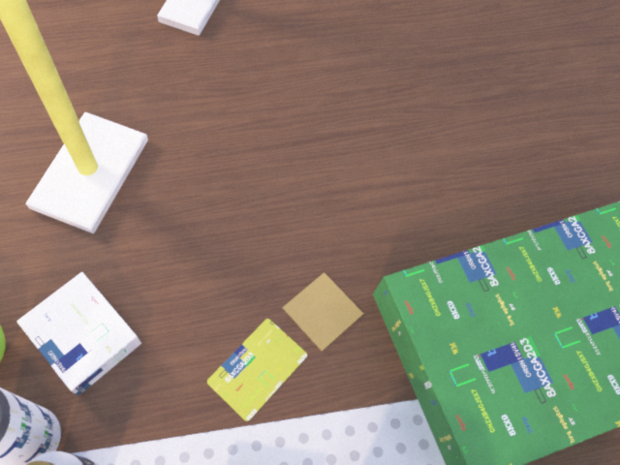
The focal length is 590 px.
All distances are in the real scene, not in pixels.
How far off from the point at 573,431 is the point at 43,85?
532 millimetres

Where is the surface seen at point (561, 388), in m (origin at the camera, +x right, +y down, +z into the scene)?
(0.219, 0.137, 0.528)

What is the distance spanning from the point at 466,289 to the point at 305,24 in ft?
1.302

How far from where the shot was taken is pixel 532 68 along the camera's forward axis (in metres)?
0.750

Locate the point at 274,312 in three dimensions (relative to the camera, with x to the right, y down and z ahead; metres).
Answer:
(-0.035, 0.080, 0.586)

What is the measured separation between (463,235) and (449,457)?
0.231 metres

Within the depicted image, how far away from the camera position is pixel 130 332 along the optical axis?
0.535m

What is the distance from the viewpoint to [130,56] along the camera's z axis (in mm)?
699

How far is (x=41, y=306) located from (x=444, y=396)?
374 millimetres

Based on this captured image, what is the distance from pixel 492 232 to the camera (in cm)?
64.8

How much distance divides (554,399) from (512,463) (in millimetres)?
69

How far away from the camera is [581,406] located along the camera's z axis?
20.62 inches

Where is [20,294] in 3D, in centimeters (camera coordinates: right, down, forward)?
(-28.6, 6.2, 56.7)

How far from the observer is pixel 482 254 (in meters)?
0.575

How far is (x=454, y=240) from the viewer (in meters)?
0.640

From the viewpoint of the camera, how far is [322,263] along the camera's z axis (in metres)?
0.613

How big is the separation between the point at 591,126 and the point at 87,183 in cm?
58.4

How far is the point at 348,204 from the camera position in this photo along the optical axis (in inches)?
25.40
